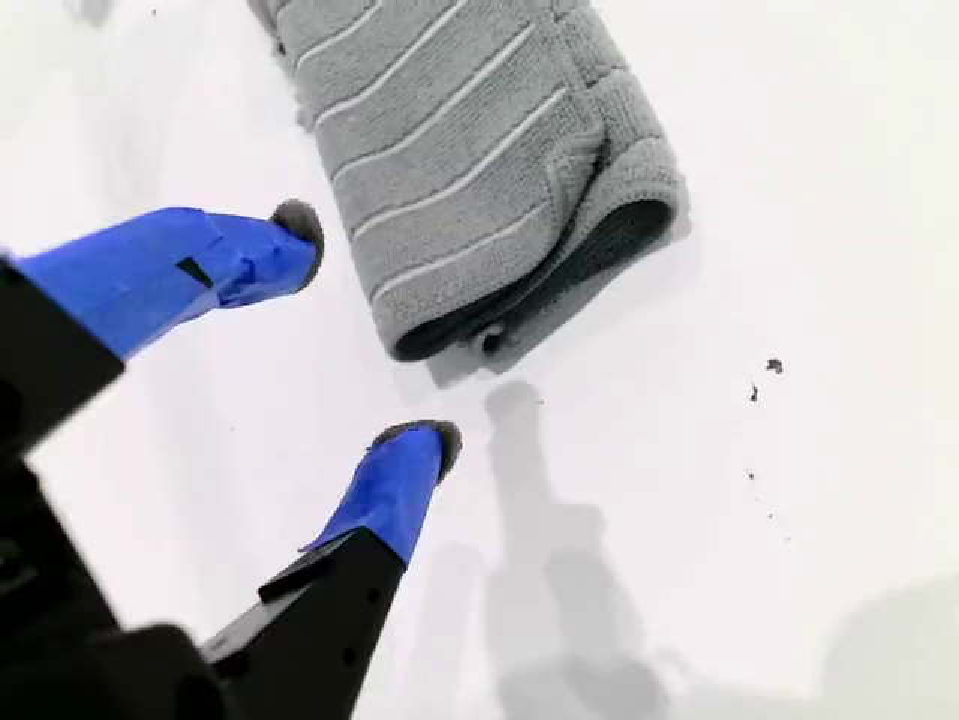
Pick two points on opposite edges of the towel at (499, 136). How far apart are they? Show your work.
Physical size ~ 9.4 cm
Edge pixels: (335, 200), (638, 82)
Apparent size = sqrt((638 - 335)**2 + (200 - 82)**2) = 325 px
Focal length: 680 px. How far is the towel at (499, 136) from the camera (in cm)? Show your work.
Depth = focal length * physical size / apparent size = 680 * 9.4 / 325 = 19.7 cm
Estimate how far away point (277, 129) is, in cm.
26.1
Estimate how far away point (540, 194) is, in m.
0.180
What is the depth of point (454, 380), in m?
0.216
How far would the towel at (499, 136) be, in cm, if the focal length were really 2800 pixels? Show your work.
Depth = focal length * physical size / apparent size = 2800 * 9.4 / 325 = 81.0 cm
